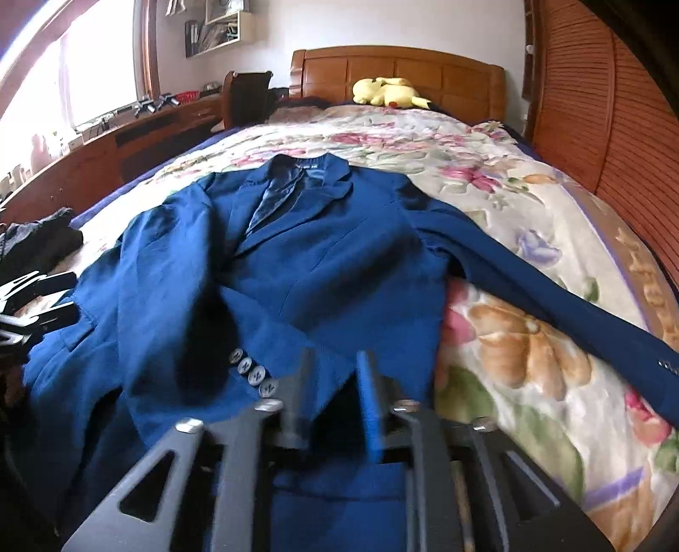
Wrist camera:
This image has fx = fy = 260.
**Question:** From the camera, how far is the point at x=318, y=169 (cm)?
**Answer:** roughly 42.6 cm

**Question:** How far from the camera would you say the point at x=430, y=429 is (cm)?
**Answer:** roughly 6.2 cm

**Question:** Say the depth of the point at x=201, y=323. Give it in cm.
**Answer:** roughly 18.9 cm

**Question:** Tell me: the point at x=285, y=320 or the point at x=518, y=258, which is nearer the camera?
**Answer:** the point at x=285, y=320

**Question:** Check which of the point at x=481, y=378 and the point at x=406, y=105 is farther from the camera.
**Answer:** the point at x=406, y=105

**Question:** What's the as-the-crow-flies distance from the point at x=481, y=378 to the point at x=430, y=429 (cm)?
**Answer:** roughly 13.3 cm

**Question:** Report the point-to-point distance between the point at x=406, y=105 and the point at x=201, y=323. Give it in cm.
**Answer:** roughly 140.3 cm

